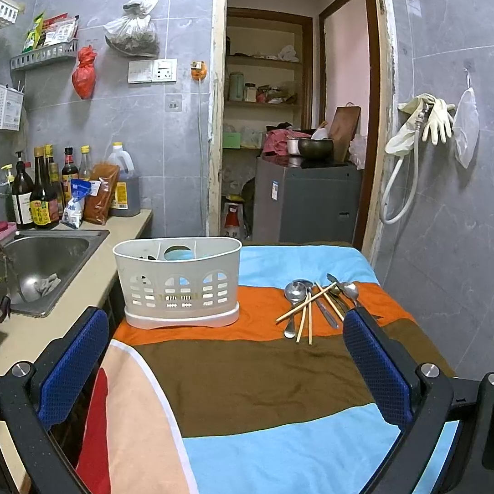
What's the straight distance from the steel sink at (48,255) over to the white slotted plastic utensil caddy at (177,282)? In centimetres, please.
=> About 60.6 cm apart.
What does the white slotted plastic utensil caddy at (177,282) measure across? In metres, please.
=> Around 0.180 m, I'd say.
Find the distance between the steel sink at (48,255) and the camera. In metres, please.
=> 0.753 m, roughly.
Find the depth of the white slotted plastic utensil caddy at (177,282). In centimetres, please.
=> Around 38.5 cm.
